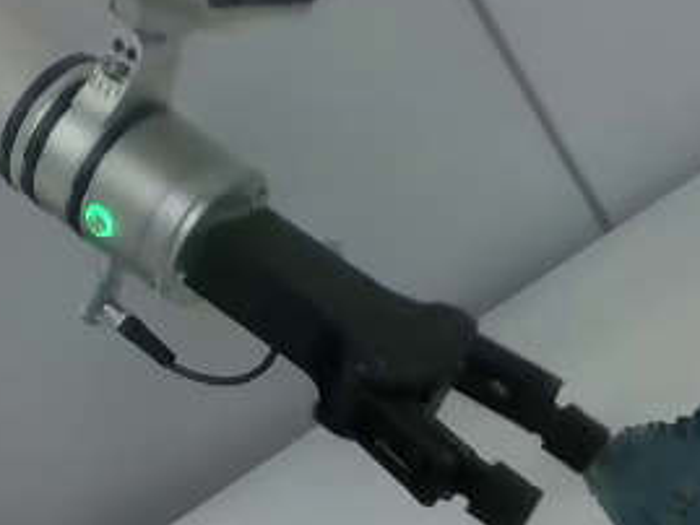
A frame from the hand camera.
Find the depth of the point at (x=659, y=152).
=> Maybe 0.925 metres.
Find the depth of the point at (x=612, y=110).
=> Maybe 0.912 metres.
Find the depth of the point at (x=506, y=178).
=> Maybe 0.905 metres.
